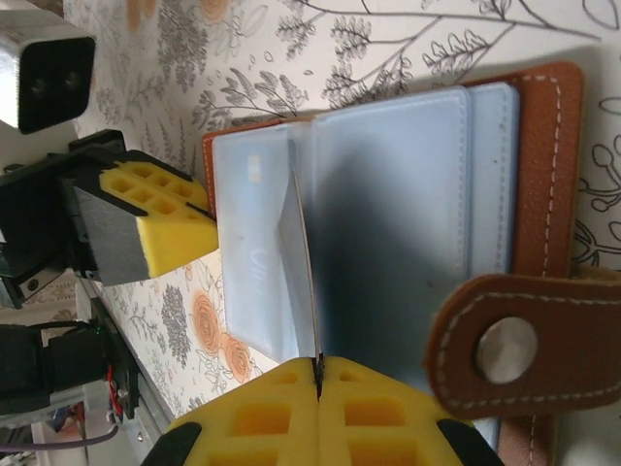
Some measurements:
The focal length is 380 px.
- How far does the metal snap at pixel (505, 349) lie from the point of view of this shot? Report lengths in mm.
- It's roughly 62 millimeters from the lens.
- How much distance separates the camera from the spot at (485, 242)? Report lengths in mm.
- I'd say 85 millimeters.
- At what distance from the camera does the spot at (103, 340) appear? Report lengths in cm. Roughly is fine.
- Its depth is about 45 centimeters.
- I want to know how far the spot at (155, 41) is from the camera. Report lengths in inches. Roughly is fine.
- Maybe 10 inches.
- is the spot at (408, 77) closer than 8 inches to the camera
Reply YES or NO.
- YES
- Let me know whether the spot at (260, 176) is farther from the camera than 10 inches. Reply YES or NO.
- NO
